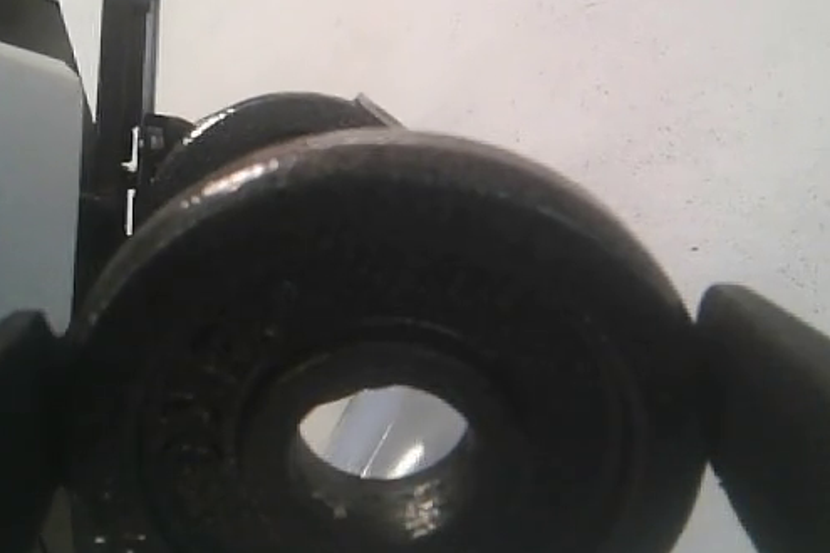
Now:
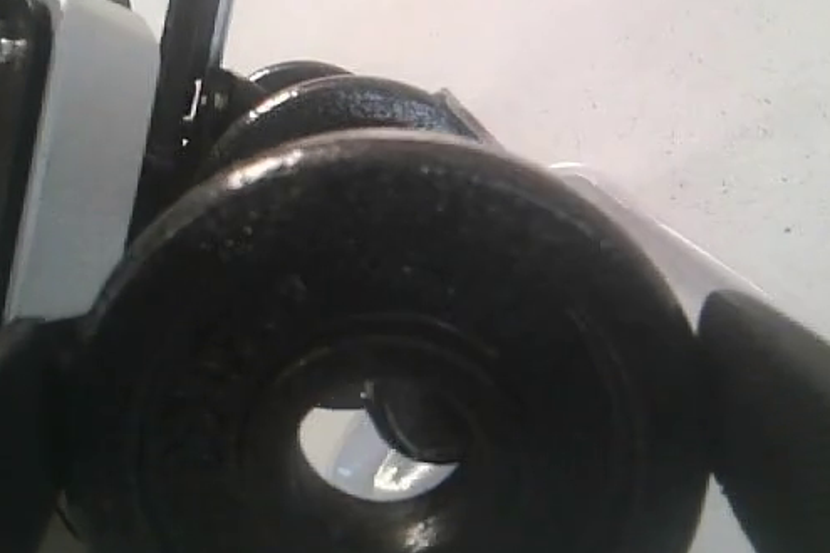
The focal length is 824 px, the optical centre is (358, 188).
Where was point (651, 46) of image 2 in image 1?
[563, 80]
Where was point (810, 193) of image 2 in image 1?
[712, 213]
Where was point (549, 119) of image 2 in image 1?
hidden
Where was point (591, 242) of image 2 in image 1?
on the gripper
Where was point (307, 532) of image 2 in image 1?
moved
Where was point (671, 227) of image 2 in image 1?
hidden
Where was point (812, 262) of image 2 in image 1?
[718, 277]
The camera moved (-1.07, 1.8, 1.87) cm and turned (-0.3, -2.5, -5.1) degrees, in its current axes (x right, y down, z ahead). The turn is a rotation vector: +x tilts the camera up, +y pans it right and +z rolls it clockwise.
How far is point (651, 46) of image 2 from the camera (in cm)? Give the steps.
Same point in image 1: (563, 80)
Lens distortion: small
With the camera's turn undone = (563, 80) rotated by (0.3, 2.5, 5.1) degrees = (611, 95)
Shift in y = 95 - 46 = 49 px
Pixels from centre = 95 - 188 = -93 px
Depth = (focal length · move down - pixels from centre · move ahead) / shift = (824 · 1.8 - (-93) · 1.87) / 49 = (1483.2 - (-173.91)) / 49 = 1657.11 / 49 = 33.8 cm
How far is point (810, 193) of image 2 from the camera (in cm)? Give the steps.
Same point in image 1: (712, 213)
Lens distortion: small
With the camera's turn undone = (712, 213) rotated by (0.3, 2.5, 5.1) degrees = (752, 243)
Shift in x = 752 - 810 = -58 px
Pixels from centre = 752 - 358 = 394 px
Depth = (focal length · move right - pixels from centre · move ahead) / shift = (824 · (-1.07) - 394 · 1.87) / (-58) = (-881.68 - 736.78) / (-58) = -1618.46 / (-58) = 27.9 cm
